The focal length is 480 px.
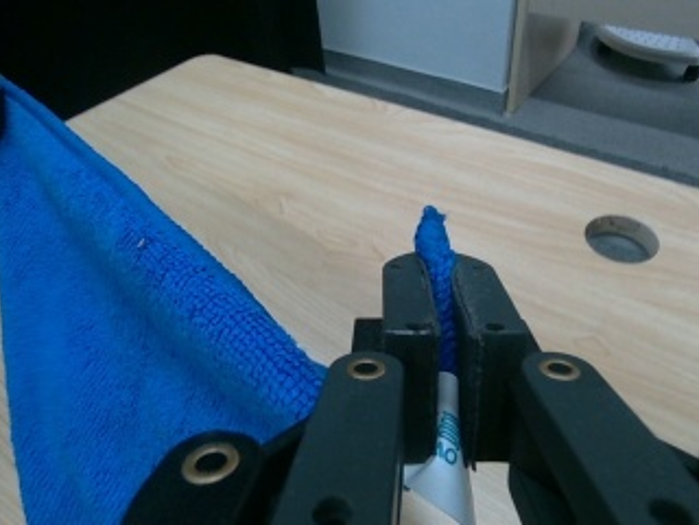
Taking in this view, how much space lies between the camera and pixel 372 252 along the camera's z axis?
0.343 meters

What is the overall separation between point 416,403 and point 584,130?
1.566 m

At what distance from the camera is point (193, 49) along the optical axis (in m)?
1.576

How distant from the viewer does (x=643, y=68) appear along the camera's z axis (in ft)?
5.261

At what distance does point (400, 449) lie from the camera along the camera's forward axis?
61mm

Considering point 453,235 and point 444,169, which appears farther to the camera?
point 444,169

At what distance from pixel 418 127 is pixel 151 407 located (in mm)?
381

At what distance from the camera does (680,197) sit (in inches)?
13.41

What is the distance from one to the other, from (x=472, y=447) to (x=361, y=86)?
1.823 meters

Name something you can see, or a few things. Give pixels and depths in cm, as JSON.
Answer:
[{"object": "white tag", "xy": [451, 453], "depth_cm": 8.0}]

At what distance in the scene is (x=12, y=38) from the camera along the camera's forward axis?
1.200 m

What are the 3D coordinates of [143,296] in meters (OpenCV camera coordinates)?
(-0.056, 0.009, 0.136)

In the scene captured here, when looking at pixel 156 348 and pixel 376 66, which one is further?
pixel 376 66

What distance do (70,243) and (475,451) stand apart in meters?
0.161

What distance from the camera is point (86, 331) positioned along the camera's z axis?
0.530ft

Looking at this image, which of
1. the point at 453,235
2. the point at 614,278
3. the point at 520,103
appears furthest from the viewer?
the point at 520,103

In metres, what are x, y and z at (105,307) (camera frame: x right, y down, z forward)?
(-0.078, 0.015, 0.161)

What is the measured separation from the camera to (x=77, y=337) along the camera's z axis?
16.2cm
